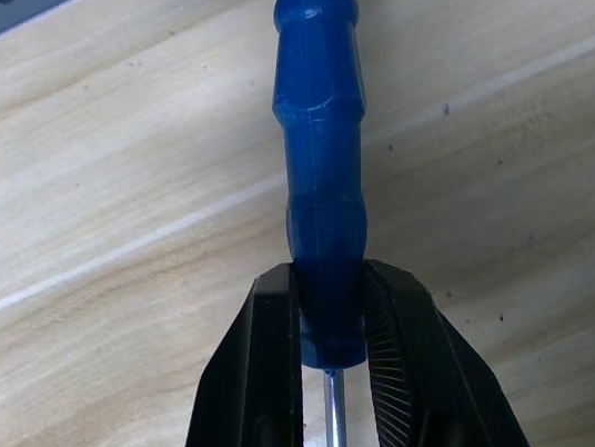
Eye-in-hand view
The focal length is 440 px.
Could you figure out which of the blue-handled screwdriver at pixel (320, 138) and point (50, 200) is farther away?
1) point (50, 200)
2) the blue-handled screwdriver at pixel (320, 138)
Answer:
1)
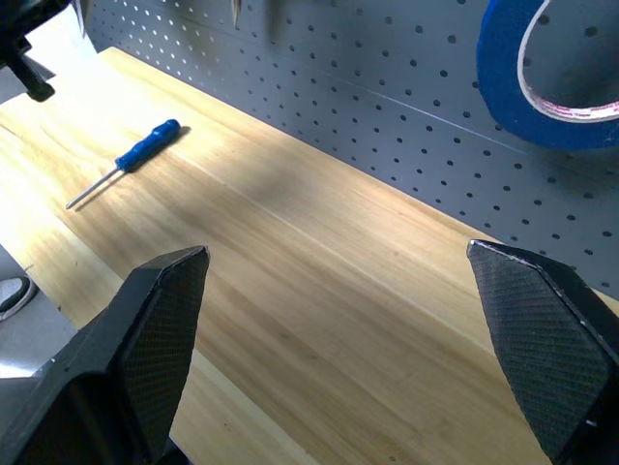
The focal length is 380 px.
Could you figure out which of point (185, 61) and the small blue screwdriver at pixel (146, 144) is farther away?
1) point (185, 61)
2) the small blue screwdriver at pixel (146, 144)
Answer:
1)
